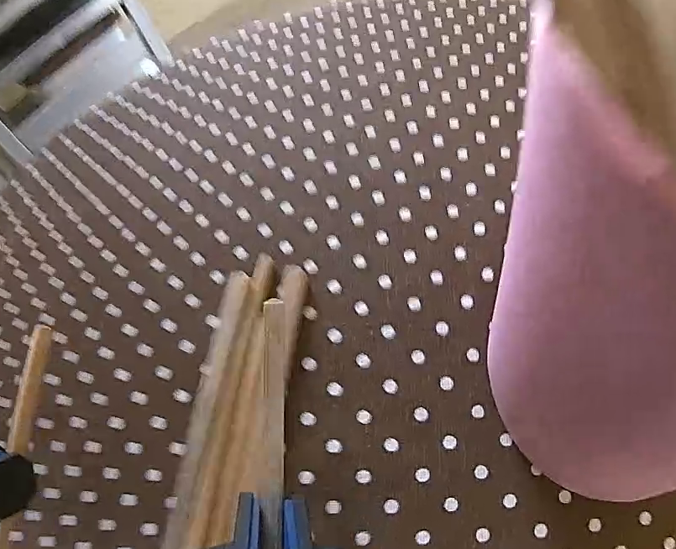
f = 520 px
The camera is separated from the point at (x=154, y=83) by 239 millimeters.
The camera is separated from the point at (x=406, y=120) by 193 millimeters.
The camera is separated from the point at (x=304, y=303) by 158 millimeters.
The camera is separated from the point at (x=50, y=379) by 160 millimeters.
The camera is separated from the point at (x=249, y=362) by 148 millimeters.
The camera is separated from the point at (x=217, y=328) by 158 millimeters.
